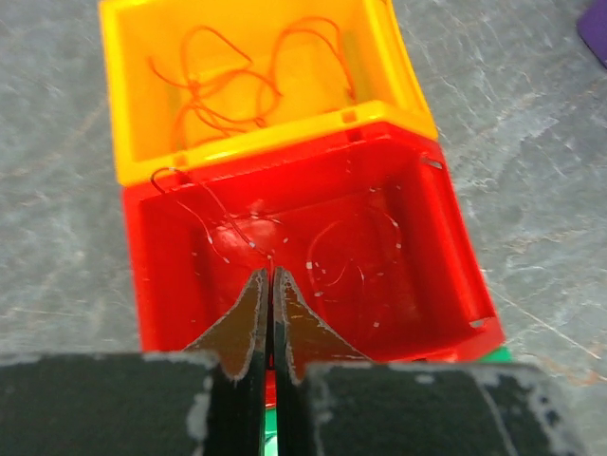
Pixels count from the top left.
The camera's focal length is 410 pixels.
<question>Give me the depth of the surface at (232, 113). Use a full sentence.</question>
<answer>In camera coordinates, the surface at (232, 113) has a depth of 29.4 cm.</answer>
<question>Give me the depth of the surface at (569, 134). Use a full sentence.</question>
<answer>In camera coordinates, the surface at (569, 134) has a depth of 28.1 cm.</answer>
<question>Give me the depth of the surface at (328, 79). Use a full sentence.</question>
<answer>In camera coordinates, the surface at (328, 79) has a depth of 29.4 cm.</answer>
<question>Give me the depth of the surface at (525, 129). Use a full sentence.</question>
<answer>In camera coordinates, the surface at (525, 129) has a depth of 28.4 cm.</answer>
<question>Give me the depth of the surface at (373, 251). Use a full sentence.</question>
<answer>In camera coordinates, the surface at (373, 251) has a depth of 26.9 cm.</answer>
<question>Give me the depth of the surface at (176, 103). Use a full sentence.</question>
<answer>In camera coordinates, the surface at (176, 103) has a depth of 28.4 cm.</answer>
